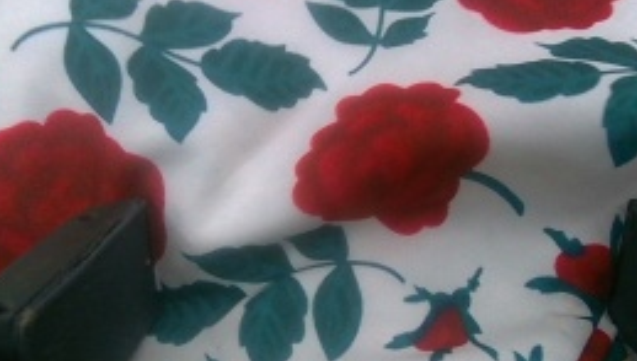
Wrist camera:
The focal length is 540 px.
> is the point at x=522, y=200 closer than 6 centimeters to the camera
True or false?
False
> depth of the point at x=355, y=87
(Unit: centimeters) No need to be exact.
About 10 centimeters
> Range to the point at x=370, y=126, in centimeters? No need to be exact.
About 9 centimeters
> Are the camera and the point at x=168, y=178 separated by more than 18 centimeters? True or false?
False
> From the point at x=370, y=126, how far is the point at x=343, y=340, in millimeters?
About 37 millimeters
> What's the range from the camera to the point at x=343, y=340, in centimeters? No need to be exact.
About 9 centimeters
